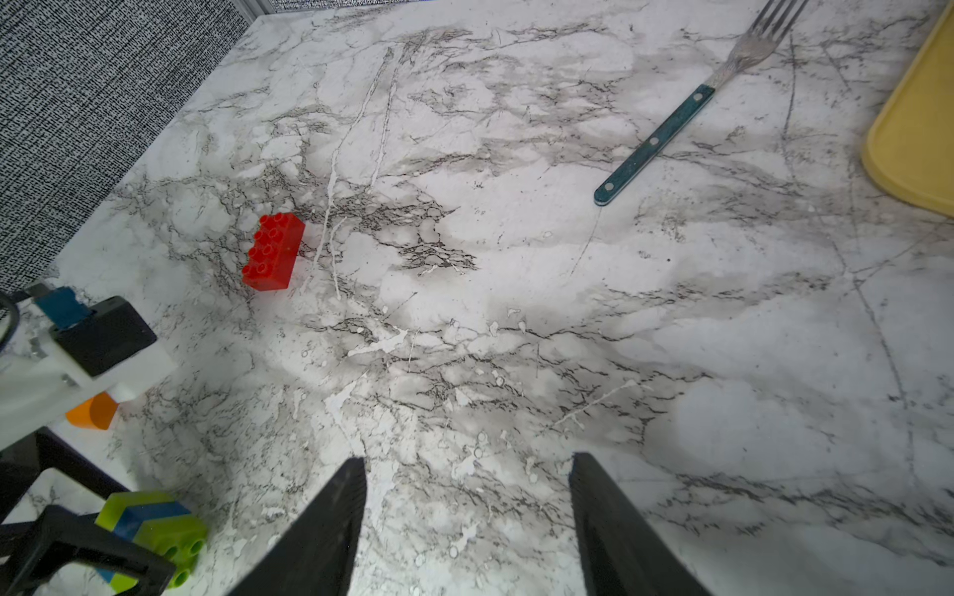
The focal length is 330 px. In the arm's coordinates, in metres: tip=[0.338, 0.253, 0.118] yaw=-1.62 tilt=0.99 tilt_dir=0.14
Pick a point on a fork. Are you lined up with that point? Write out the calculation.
Fork: pixel (756, 44)
Going straight down, the gripper lands at: (518, 482)
Error right in the image ~ 0.209 m
Error up in the image ~ 0.283 m
Image right, in the arm's axes = (cos(yaw), sin(yaw)) = (cos(-1.62), sin(-1.62)) = (-0.049, -0.999)
Image up, in the arm's axes = (-sin(yaw), cos(yaw)) = (0.999, -0.049)
Move = error right * image right + error up * image up = 0.209 * (-0.049, -0.999) + 0.283 * (0.999, -0.049) = (0.272, -0.223) m
Goal = tip + move = (0.338, 0.253) + (0.272, -0.223) = (0.610, 0.030) m
Distance to move = sqrt(0.272**2 + (-0.223)**2) = 0.352 m
Lined up (within 0.02 m)? 0.352 >= 0.02, so no
